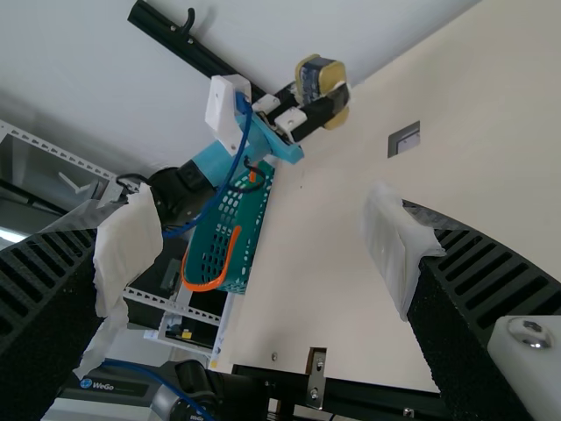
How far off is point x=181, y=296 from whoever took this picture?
About 134.1 cm.

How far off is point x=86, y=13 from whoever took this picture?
About 81.5 cm.

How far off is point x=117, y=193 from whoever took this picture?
About 128.0 cm.

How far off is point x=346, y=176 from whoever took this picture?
About 65.3 cm.

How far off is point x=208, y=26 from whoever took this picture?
About 77.2 cm.

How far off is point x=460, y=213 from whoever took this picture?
About 43.3 cm.

